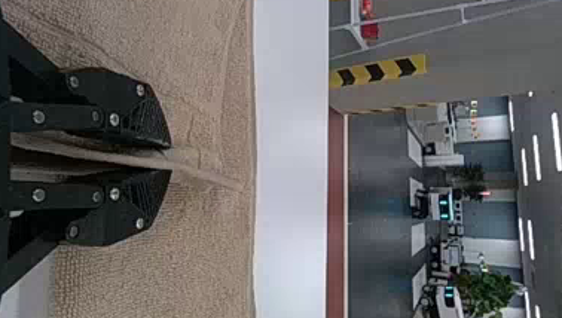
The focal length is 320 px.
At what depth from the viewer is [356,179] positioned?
337.3 centimetres

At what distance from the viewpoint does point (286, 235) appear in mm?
361

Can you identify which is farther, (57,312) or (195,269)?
(195,269)

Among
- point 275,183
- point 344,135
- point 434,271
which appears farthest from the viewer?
point 434,271

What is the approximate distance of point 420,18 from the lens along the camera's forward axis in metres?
1.94

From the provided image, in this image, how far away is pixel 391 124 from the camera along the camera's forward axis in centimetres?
502.1

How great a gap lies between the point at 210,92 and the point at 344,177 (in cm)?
283.1

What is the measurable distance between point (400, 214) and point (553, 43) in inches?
157.92

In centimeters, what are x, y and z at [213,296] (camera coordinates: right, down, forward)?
(-5.1, 10.3, 24.3)

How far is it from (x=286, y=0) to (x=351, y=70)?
184.1 cm

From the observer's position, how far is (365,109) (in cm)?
274.7

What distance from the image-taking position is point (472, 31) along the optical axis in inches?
69.93

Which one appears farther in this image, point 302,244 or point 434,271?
point 434,271

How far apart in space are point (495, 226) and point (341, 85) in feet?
38.96

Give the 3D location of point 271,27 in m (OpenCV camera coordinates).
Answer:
(-0.011, -0.146, 0.355)

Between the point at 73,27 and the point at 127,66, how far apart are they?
32mm

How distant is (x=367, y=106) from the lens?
265.3cm

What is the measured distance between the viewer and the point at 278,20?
37.1 cm

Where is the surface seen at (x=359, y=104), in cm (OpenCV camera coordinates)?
(63.8, -44.4, 263.4)

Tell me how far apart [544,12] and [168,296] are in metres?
2.16

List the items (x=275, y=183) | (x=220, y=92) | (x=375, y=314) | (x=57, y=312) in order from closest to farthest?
1. (x=57, y=312)
2. (x=220, y=92)
3. (x=275, y=183)
4. (x=375, y=314)

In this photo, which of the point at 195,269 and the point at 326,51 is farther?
the point at 326,51

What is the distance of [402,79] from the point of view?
2.10 meters
